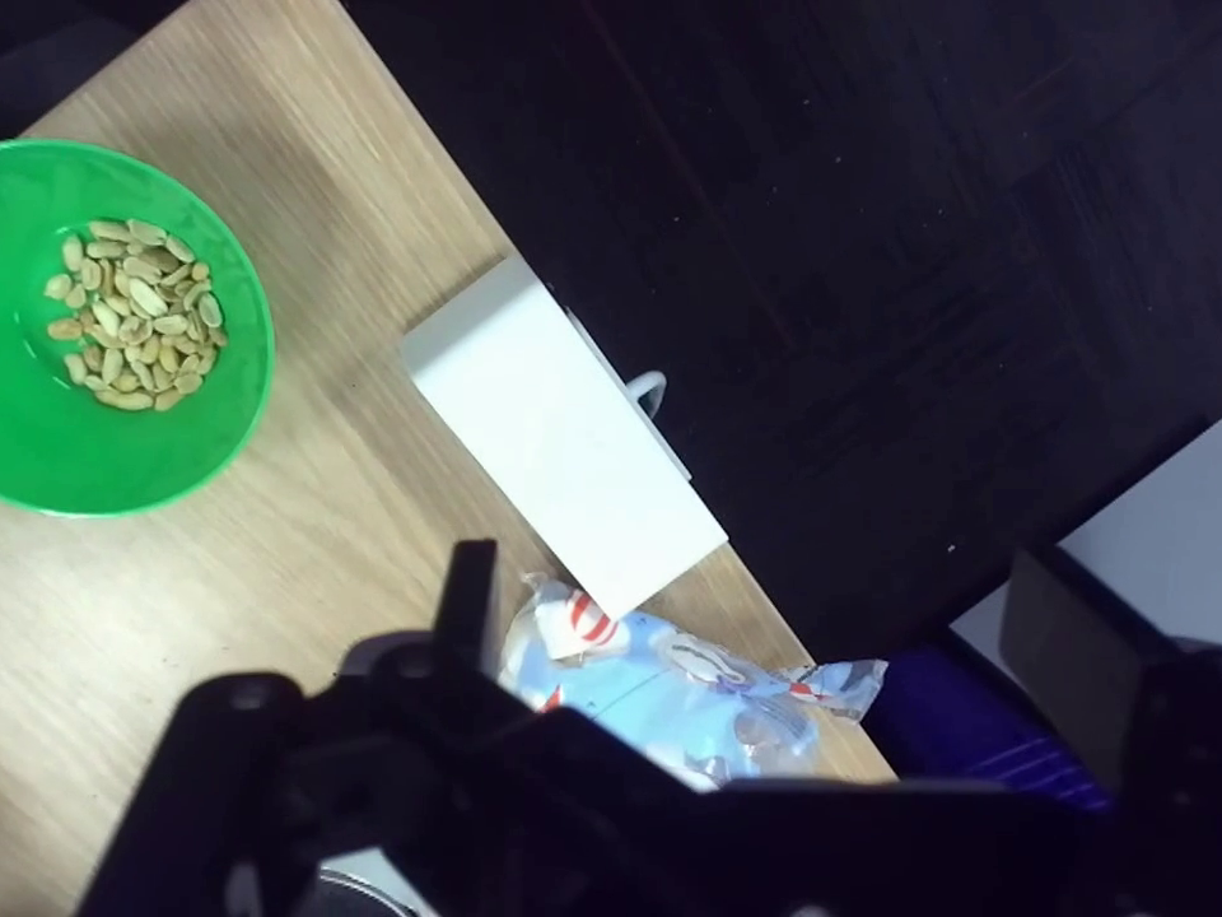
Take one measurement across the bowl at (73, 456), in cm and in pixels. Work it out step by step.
Actual span ≈ 15.5 cm
Edge pixels: (52, 512), (80, 143)
Apparent span = √((80 − 52)² + (512 − 143)²) = 370 px
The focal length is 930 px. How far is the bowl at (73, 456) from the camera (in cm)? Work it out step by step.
Distance = focal length × actual span / apparent span = 930 × 15.5 / 370 = 39.0 cm
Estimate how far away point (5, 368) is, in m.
0.424
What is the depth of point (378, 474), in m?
0.498
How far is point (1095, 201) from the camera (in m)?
1.349
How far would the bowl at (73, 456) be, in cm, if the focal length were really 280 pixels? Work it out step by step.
Distance = focal length × actual span / apparent span = 280 × 15.5 / 370 = 11.7 cm
